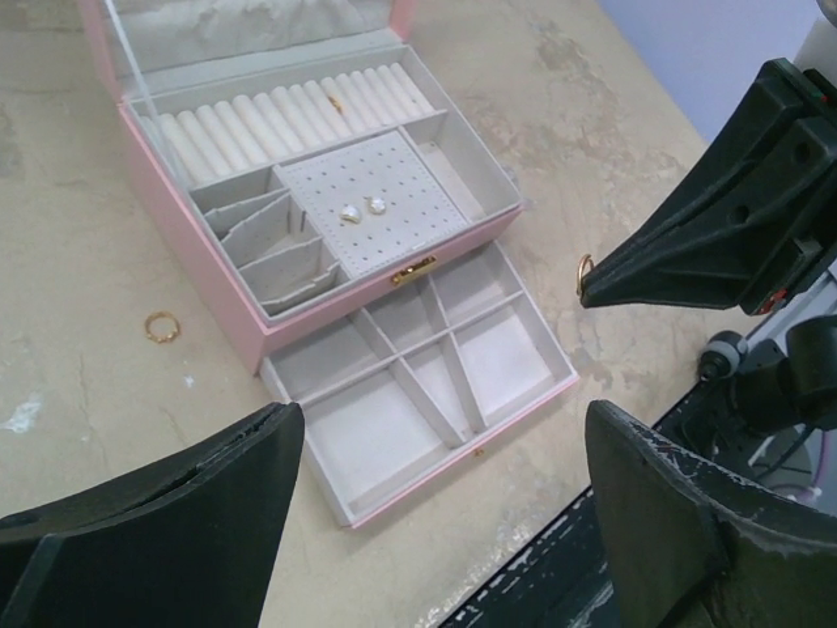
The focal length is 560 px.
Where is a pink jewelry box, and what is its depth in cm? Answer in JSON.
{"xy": [330, 195], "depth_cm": 38.0}
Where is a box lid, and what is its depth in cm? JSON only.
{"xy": [152, 35], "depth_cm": 33.3}
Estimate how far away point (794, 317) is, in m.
0.675
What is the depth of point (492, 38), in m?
0.648
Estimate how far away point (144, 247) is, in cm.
38.6
